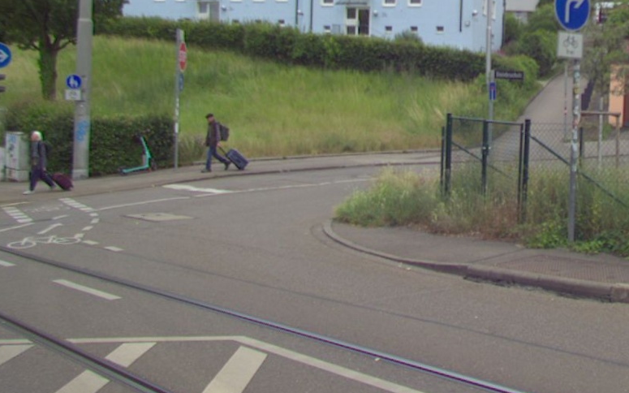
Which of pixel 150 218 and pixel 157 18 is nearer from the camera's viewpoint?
pixel 150 218

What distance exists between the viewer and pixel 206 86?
43489 mm

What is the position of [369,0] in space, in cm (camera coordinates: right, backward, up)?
(399, -5819, 1381)

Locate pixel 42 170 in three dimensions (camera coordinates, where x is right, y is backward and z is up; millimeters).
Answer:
(-6920, -22520, 706)

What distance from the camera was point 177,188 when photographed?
71.4 ft

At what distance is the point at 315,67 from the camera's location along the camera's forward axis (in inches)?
1858

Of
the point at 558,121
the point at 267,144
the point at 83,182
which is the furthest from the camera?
the point at 558,121

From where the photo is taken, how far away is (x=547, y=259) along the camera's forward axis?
9213 mm

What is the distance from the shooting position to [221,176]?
78.9 feet

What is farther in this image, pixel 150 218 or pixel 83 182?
pixel 83 182

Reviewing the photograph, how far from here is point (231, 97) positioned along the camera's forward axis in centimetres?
4112

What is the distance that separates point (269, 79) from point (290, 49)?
14.6 feet

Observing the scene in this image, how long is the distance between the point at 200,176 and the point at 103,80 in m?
25.1

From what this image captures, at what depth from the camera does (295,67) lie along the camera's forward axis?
45.8m

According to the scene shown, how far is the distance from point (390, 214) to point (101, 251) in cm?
433

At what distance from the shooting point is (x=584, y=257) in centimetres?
897

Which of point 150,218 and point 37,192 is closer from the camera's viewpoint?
point 150,218

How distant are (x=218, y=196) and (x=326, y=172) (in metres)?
5.07

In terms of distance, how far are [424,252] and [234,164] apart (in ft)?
54.5

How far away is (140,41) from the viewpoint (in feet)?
170

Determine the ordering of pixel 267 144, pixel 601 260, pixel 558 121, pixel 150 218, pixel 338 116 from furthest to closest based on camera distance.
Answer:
pixel 558 121
pixel 338 116
pixel 267 144
pixel 150 218
pixel 601 260

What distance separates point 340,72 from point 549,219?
35.5 m

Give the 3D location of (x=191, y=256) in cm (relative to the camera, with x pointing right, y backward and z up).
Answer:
(-150, -1071, -71)
